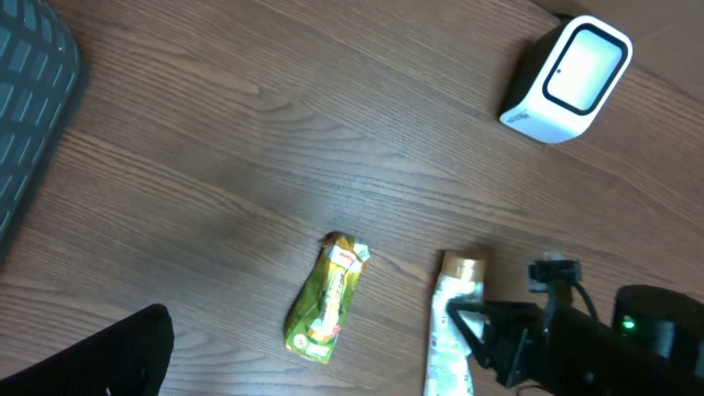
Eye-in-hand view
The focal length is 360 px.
Question: Which side of the tube, right or left from the camera's view, is nearer to the yellow-green packet at <319, 311> for a hand to reach in?
Answer: Left

Question: If a plate must go to the right of both the yellow-green packet at <319, 311> and the tube in the image, which one must it go beside, the tube or the yellow-green packet at <319, 311>?
Answer: The tube

